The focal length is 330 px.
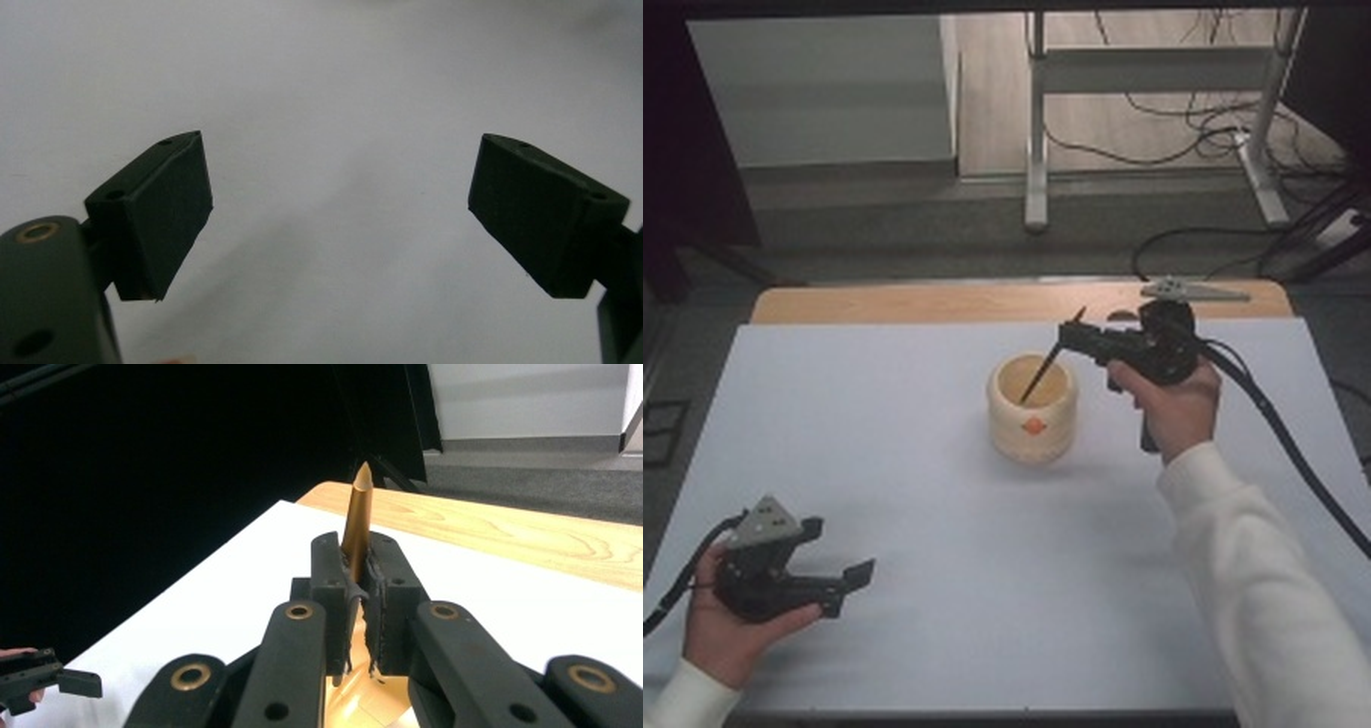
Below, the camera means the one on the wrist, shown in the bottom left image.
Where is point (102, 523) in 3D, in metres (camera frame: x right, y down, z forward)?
(-0.637, -0.067, 0.956)

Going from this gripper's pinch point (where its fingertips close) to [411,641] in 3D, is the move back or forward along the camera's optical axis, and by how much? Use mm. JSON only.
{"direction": "back", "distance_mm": 36}

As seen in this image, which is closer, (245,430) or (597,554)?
(597,554)

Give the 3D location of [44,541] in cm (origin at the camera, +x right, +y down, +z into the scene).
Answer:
(-74.5, -1.7, 88.4)

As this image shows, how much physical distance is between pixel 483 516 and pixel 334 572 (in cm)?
36.1

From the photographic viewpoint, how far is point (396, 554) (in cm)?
9.3

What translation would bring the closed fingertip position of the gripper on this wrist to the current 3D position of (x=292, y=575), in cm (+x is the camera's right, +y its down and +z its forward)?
(-4.4, 2.8, 30.3)

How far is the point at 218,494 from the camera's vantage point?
1.155m

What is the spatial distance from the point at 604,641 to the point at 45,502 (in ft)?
3.720

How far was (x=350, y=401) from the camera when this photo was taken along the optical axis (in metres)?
1.290

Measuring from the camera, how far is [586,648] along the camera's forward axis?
0.221 metres

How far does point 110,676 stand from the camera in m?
0.400

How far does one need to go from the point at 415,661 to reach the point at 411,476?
1.428 m

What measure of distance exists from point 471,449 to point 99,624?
170.7 centimetres

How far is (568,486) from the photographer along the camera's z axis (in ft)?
4.119

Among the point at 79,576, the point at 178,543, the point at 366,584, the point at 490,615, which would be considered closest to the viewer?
the point at 366,584

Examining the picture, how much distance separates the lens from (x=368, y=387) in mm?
1239

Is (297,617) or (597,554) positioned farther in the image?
(597,554)

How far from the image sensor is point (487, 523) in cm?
37.7

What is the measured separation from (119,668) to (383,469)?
48.54 inches

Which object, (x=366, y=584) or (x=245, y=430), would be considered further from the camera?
(x=245, y=430)

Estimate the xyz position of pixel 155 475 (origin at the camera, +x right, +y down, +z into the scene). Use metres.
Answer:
(-0.508, -0.220, 1.012)

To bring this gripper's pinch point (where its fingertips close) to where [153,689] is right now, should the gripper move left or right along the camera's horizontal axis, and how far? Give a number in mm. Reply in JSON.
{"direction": "left", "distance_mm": 37}

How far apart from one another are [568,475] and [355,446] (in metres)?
0.854

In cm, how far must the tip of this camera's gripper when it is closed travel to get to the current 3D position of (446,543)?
26.9

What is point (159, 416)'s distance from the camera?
976 mm

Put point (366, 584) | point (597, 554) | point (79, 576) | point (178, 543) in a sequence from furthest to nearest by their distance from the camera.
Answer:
point (178, 543) > point (79, 576) > point (597, 554) > point (366, 584)
